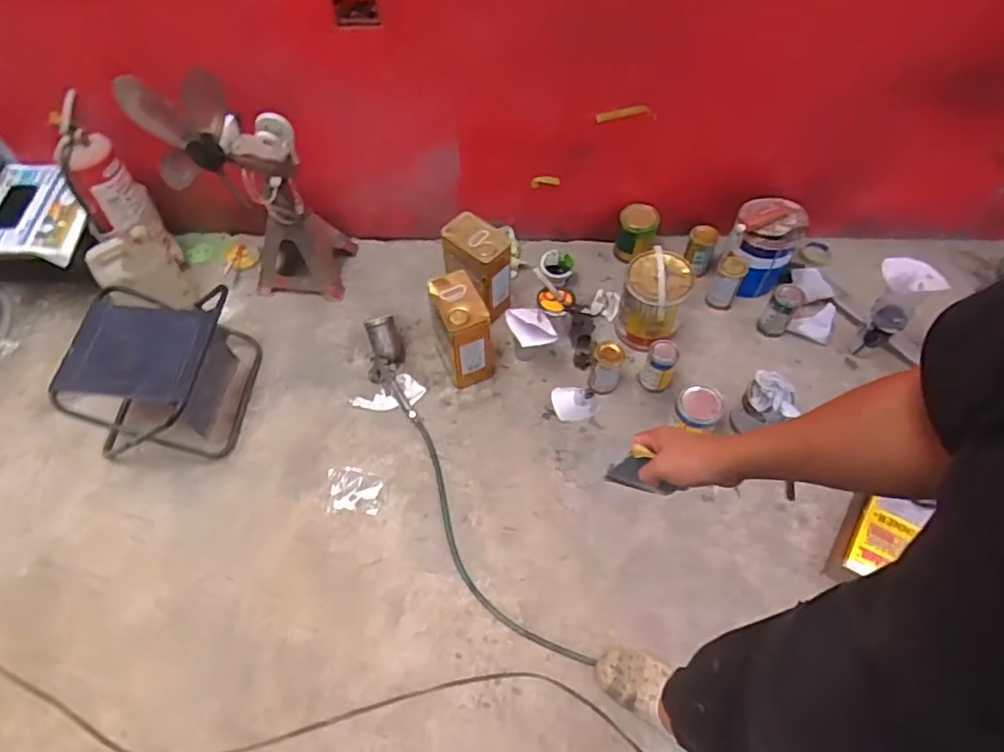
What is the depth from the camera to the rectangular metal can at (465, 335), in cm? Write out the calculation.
Edges: (446, 273), (481, 382)
Physical size parallel to the image plane ≈ 28.8 cm
Size in pixels = sqrt((481 - 446)^2 + (382 - 273)^2) = 114 px
Focal length ≈ 610 px
Depth = focal length * physical size / size in pixels = 610 * 28.8 / 114 = 154.1 cm
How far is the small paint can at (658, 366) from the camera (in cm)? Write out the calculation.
Edges: (670, 339), (649, 392)
Physical size parallel to the image plane ≈ 14.2 cm
Size in pixels = sqrt((670 - 649)^2 + (392 - 339)^2) = 57 px
Depth = focal length * physical size / size in pixels = 610 * 14.2 / 57 = 152.0 cm
